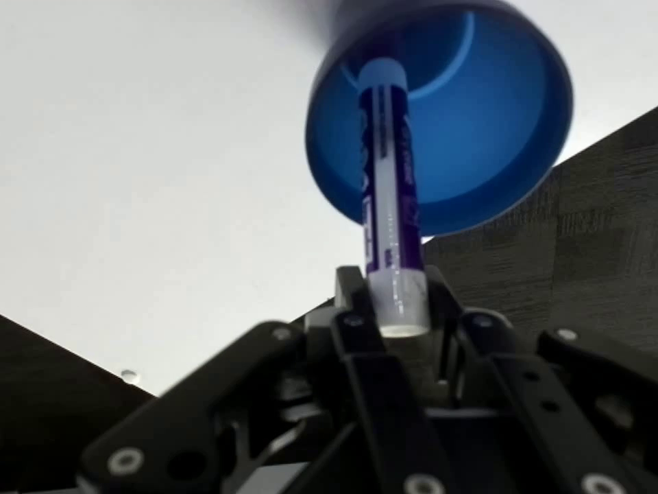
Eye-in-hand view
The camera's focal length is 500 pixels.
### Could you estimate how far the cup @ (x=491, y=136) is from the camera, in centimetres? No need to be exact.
18 centimetres or so.

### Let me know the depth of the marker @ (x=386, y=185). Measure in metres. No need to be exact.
I'd say 0.16 metres.

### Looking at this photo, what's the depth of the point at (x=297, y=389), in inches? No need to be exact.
The depth is 5 inches.

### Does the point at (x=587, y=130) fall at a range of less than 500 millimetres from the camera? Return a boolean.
True

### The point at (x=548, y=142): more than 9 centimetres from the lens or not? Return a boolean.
True

